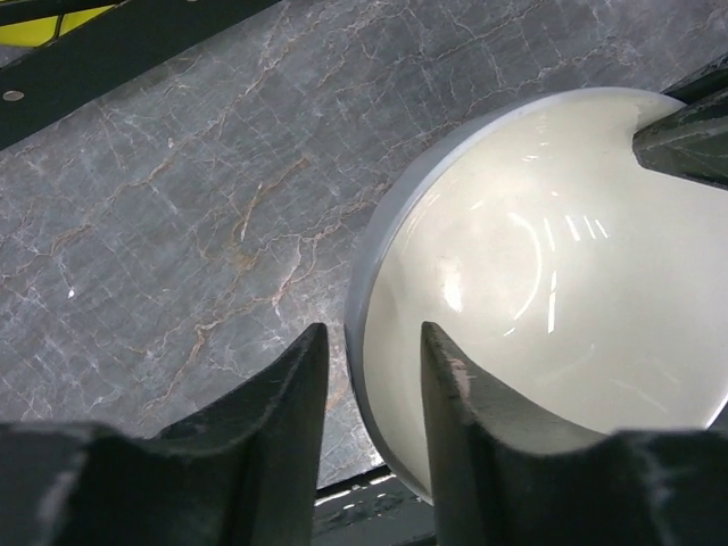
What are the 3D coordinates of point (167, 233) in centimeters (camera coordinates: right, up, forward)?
(-11.0, 2.2, 28.0)

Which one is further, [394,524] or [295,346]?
[394,524]

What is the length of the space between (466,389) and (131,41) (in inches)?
8.63

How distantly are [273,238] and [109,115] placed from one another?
0.116m

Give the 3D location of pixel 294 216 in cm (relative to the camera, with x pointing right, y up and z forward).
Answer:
(-3.8, 3.1, 27.0)

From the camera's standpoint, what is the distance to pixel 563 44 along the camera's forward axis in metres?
0.246

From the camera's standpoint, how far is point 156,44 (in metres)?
0.231

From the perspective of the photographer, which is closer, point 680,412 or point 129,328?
point 680,412

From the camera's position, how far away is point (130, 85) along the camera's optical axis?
0.276 metres

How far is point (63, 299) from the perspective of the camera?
0.955 ft

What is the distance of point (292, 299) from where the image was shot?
27.3cm

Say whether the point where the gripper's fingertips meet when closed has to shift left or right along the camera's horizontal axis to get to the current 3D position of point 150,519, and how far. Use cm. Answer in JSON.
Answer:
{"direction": "left", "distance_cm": 2.1}

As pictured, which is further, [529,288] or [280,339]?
[280,339]

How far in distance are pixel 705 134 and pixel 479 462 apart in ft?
0.289

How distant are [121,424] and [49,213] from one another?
0.130m

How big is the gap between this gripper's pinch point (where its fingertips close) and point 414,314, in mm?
15

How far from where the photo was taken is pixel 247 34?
0.266 m

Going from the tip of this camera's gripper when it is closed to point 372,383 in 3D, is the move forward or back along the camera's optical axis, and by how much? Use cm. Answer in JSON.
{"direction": "back", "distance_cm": 3.0}

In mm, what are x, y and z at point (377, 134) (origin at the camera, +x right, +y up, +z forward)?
(7, 73, 261)

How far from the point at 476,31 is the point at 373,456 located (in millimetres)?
235

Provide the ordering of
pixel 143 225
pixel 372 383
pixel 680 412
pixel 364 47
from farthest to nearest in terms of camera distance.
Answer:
pixel 143 225
pixel 364 47
pixel 680 412
pixel 372 383

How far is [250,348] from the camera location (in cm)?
27.9

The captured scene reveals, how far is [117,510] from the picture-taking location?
0.038m

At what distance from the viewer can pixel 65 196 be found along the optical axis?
286 millimetres

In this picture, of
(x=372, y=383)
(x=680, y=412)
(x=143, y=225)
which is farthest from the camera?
(x=143, y=225)

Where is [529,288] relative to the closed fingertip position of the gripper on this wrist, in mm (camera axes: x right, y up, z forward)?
(53, 14, 15)

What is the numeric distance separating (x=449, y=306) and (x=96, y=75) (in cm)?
20.1
